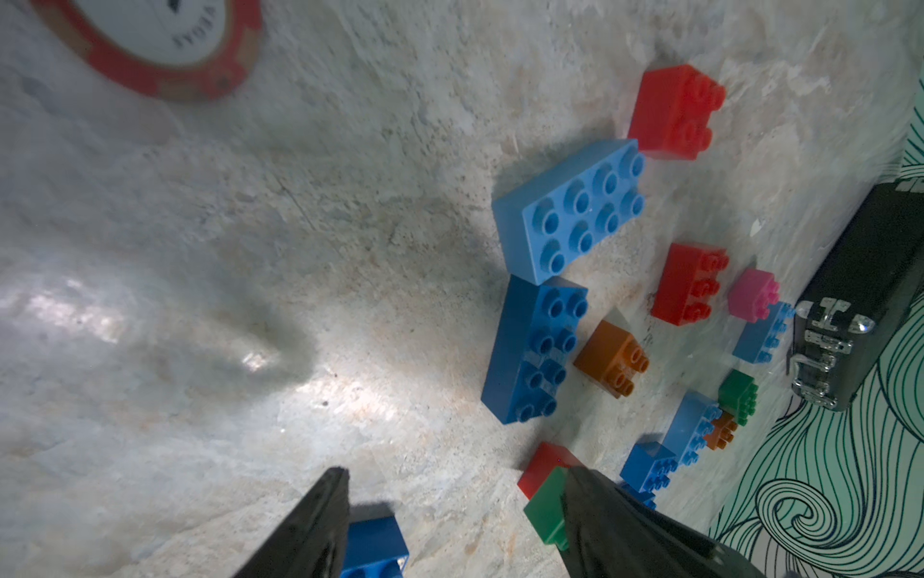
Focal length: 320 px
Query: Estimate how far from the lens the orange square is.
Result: ~186 mm
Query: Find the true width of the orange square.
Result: ~35 mm
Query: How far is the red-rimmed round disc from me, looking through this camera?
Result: ~69 mm
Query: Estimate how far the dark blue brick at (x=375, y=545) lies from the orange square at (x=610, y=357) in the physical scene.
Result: ~149 mm
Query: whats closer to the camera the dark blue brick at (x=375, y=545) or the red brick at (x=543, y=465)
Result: the dark blue brick
